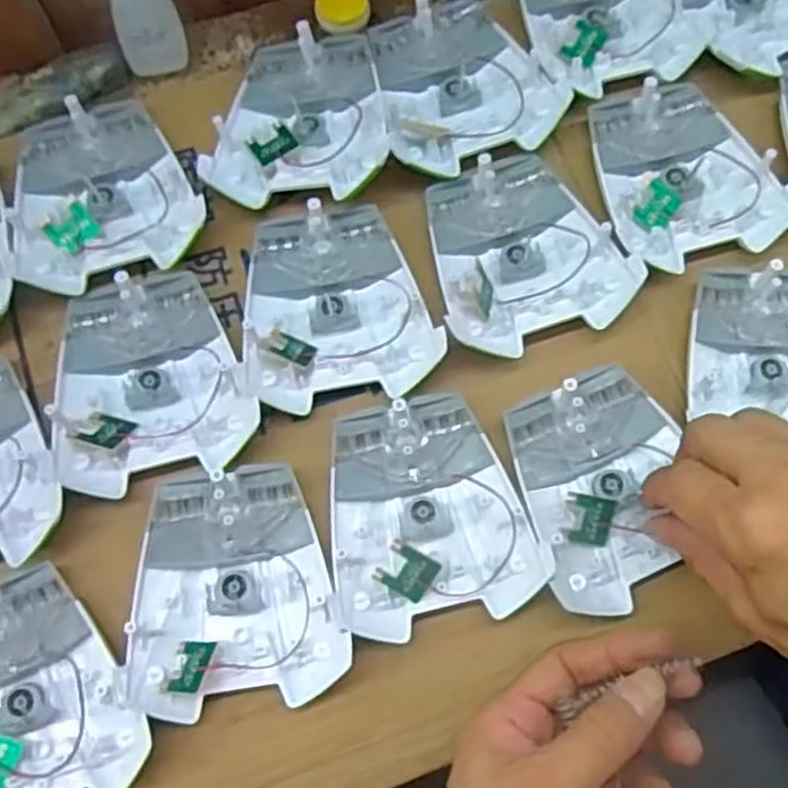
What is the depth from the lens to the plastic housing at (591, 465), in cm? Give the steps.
Edge pixels: (593, 368), (591, 617)
True size parallel to the image plane ≈ 12.0 cm
Size in pixels = √((593 - 591)² + (617 - 368)²) = 249 px
Focal length ≈ 780 px
Depth = focal length × true size / size in pixels = 780 × 12.0 / 249 = 37.6 cm
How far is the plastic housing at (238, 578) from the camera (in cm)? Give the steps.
Edge pixels: (197, 471), (195, 722)
True size parallel to the image plane ≈ 11.6 cm
Size in pixels = √((197 - 195)² + (722 - 471)²) = 251 px
Depth = focal length × true size / size in pixels = 780 × 11.6 / 251 = 36.0 cm
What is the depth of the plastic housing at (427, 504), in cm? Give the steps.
Edge pixels: (402, 399), (402, 644)
True size parallel to the image plane ≈ 11.6 cm
Size in pixels = 644 - 399 = 245 px
Depth = focal length × true size / size in pixels = 780 × 11.6 / 245 = 36.9 cm
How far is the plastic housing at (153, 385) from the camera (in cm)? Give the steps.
Edge pixels: (119, 271), (117, 500)
True size parallel to the image plane ≈ 11.4 cm
Size in pixels = √((119 - 117)² + (500 - 271)²) = 229 px
Depth = focal length × true size / size in pixels = 780 × 11.4 / 229 = 38.8 cm
